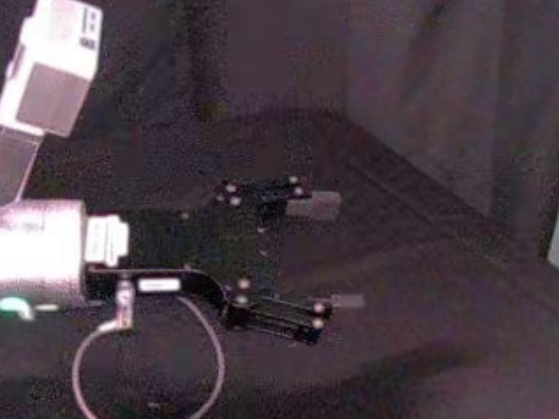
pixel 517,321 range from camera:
52.3 centimetres
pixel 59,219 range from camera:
36.4 centimetres
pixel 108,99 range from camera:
79.3 centimetres
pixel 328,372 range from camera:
47.6 centimetres
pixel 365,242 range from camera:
62.3 centimetres
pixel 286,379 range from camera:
46.9 centimetres
